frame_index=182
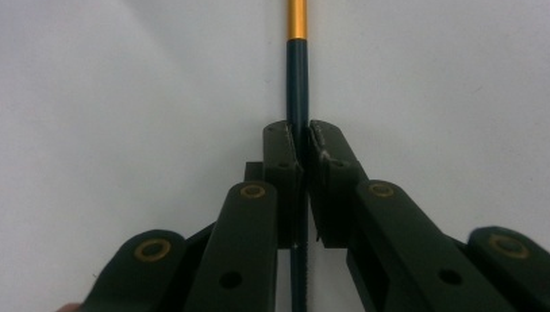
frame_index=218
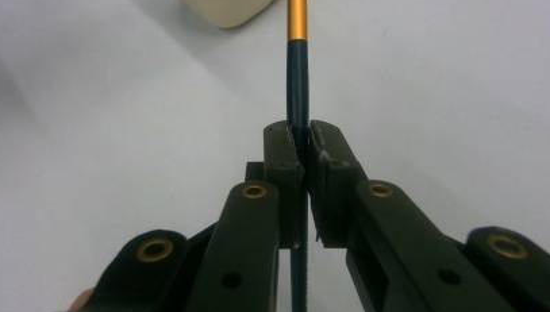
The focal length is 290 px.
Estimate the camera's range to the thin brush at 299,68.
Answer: about 0.089 m
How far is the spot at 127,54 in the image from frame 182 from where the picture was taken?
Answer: about 0.113 m
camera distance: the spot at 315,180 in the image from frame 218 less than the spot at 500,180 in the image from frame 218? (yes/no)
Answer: yes
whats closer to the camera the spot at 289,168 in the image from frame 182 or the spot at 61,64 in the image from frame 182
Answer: the spot at 289,168 in the image from frame 182
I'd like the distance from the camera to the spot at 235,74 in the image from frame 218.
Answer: about 0.210 m
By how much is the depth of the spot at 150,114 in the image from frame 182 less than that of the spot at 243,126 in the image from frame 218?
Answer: 0.079 m
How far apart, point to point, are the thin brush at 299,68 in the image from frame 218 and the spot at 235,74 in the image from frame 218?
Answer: about 0.130 m
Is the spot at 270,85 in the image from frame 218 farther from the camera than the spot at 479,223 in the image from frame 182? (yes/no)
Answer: yes
